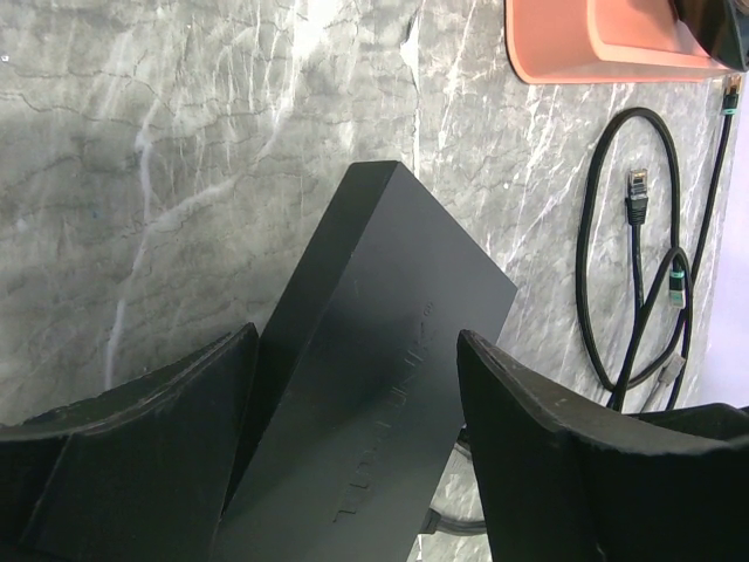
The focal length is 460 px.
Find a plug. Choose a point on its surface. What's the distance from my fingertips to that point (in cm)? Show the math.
Where the fingertips would meet: at (354, 338), depth ≈ 14.9 cm
Plug: at (638, 176), depth ≈ 35.5 cm
Ahead = object depth − fingertip depth = 35.5 − 14.9 = 20.6 cm
Right of the fingertips ≈ 21.4 cm
Down from the fingertips ≈ -10.2 cm
Straight-line distance = √(ahead² + right² + down²) = √(20.6² + 21.4² + (-10.2)²) = 31.4 cm
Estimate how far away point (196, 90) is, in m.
0.130
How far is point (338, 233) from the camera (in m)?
0.154
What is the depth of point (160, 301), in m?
0.133
